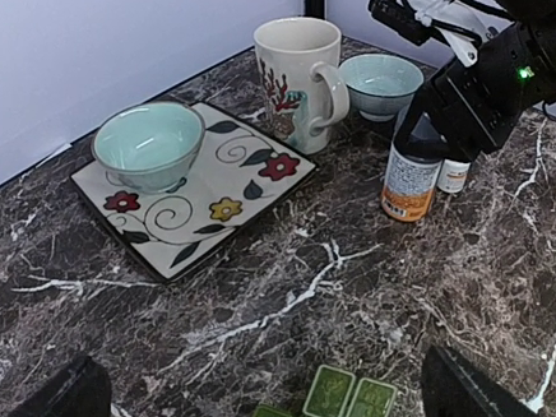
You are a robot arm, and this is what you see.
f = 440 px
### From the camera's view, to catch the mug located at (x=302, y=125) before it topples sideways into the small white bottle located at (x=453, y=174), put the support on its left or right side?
Right.

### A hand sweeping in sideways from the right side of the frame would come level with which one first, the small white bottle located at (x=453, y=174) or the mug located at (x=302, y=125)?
The small white bottle.

